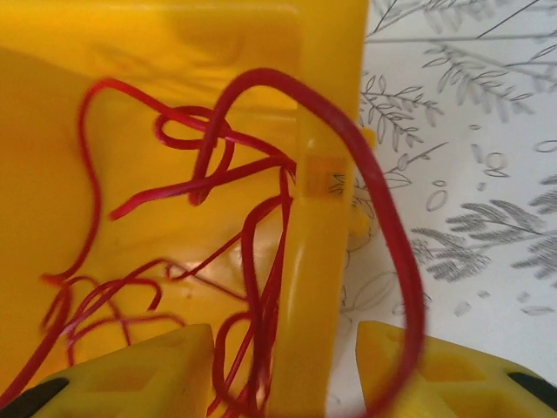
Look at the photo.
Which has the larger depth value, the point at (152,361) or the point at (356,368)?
the point at (356,368)
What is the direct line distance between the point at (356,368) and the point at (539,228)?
8.3 cm
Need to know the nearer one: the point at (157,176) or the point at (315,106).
the point at (315,106)
